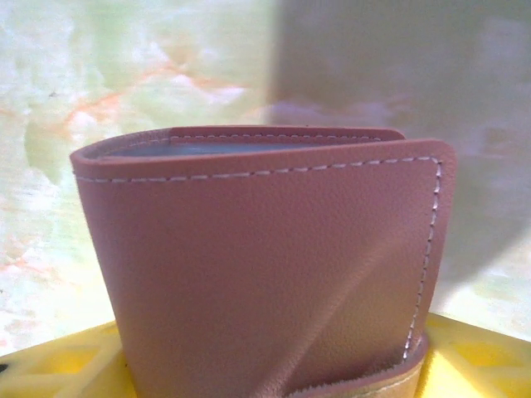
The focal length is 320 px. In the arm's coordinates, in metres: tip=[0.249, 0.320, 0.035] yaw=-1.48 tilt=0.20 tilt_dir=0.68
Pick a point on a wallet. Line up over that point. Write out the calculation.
Wallet: pixel (270, 254)
Going straight down, the gripper lands at: (280, 286)
Offset right in the image ~ 0.002 m
Offset up in the image ~ 0.036 m
Image right, in the arm's axes = (cos(yaw), sin(yaw)) = (cos(-1.48), sin(-1.48)) = (0.091, -0.996)
Image up, in the arm's axes = (-sin(yaw), cos(yaw)) = (0.996, 0.091)
Move = offset right * image right + offset up * image up = 0.002 * (0.091, -0.996) + 0.036 * (0.996, 0.091) = (0.036, 0.001) m
Goal = tip + move = (0.249, 0.320) + (0.036, 0.001) = (0.285, 0.321) m
Length of the move = sqrt(0.036**2 + 0.001**2) = 0.036 m
Lined up before moving (within 0.02 m)? 0.036 >= 0.02, so no
